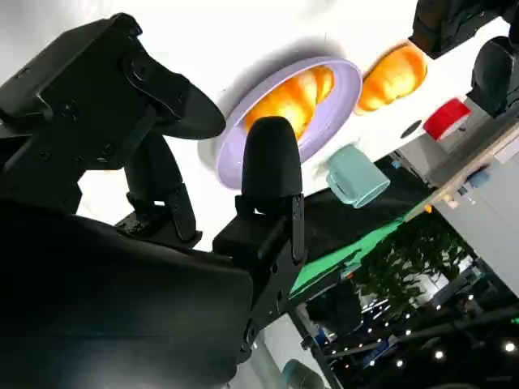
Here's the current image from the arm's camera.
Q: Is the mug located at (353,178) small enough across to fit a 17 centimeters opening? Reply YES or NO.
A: YES
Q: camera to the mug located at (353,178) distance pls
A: That's 54.5 centimeters.
